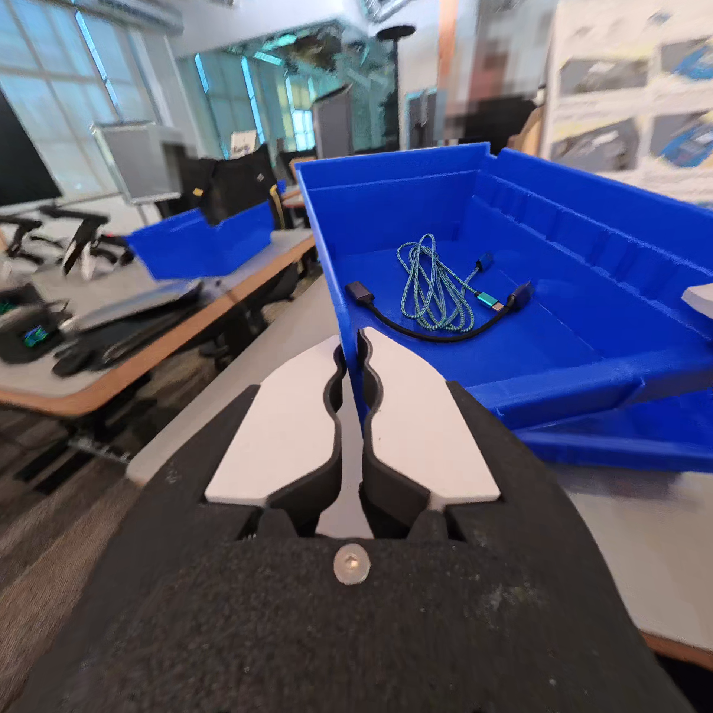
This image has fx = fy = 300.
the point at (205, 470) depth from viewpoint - 68 millimeters
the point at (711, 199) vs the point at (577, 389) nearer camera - the point at (577, 389)
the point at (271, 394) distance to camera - 90 millimeters
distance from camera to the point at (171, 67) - 4802 millimeters
